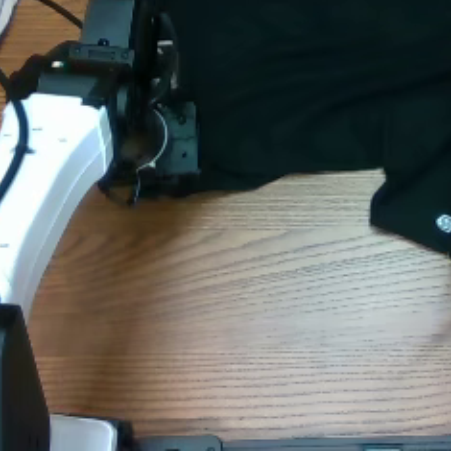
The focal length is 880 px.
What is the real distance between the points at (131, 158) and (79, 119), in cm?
16.0
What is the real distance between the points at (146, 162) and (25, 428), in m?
0.31
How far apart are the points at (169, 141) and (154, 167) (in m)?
0.03
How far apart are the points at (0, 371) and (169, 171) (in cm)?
35.5
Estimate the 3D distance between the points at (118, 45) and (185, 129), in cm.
13.0
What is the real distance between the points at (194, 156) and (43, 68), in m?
0.20
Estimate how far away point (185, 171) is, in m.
0.76
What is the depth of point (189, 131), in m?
0.77
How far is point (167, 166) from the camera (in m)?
0.76
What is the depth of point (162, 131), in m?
0.74
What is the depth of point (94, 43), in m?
0.66
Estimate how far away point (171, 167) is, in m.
0.76
